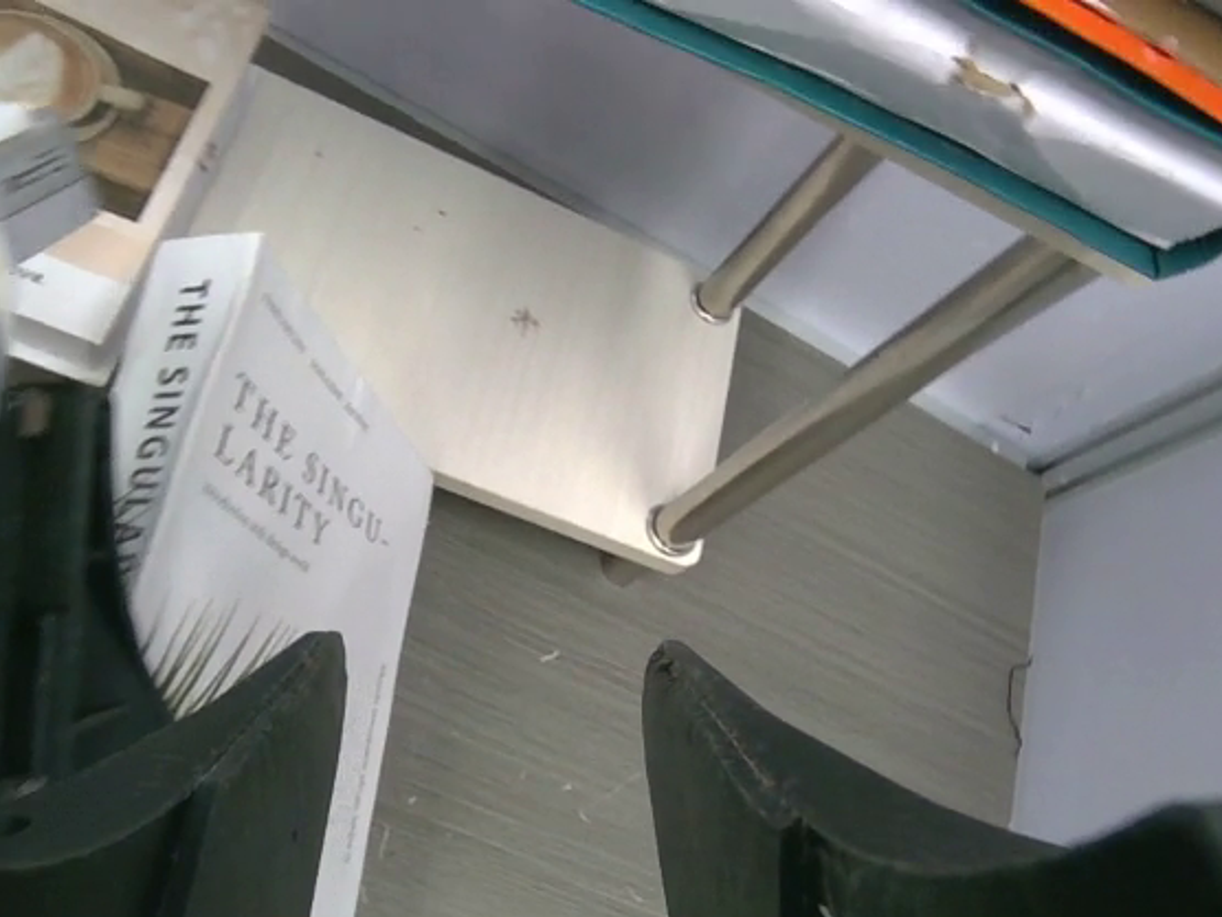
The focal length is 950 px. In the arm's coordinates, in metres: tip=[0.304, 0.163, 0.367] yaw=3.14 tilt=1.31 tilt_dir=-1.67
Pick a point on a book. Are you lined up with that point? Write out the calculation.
Book: pixel (269, 473)
Where the gripper would land if lowered vertically: (253, 860)
Offset right in the image ≈ -0.023 m
Offset up in the image ≈ 0.118 m
Image right, in the arm's axes = (cos(yaw), sin(yaw)) = (cos(3.14), sin(3.14)) = (-1.000, 0.002)
Image up, in the arm's axes = (-sin(yaw), cos(yaw)) = (-0.002, -1.000)
Move = offset right × image right + offset up × image up = -0.023 × (-1.000, 0.002) + 0.118 × (-0.002, -1.000) = (0.023, -0.118) m
Target = tip + move = (0.304, 0.163) + (0.023, -0.118) = (0.327, 0.045) m
Distance to move = √(0.023² + (-0.118)²) = 0.120 m
Lined up (within 0.02 m)? 0.120 ≥ 0.02, so no
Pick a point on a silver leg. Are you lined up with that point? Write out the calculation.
Silver leg: pixel (787, 218)
Where the gripper would land if lowered vertically: (253, 860)
Offset right in the image ≈ 0.230 m
Offset up in the image ≈ 0.318 m
Image right, in the arm's axes = (cos(yaw), sin(yaw)) = (cos(3.14), sin(3.14)) = (-1.000, 0.002)
Image up, in the arm's axes = (-sin(yaw), cos(yaw)) = (-0.002, -1.000)
Move = offset right × image right + offset up × image up = 0.230 × (-1.000, 0.002) + 0.318 × (-0.002, -1.000) = (-0.231, -0.318) m
Target = tip + move = (0.304, 0.163) + (-0.231, -0.318) = (0.073, -0.155) m
Distance to move = √((-0.231)² + (-0.318)²) = 0.393 m
Lined up (within 0.02 m)? 0.393 ≥ 0.02, so no
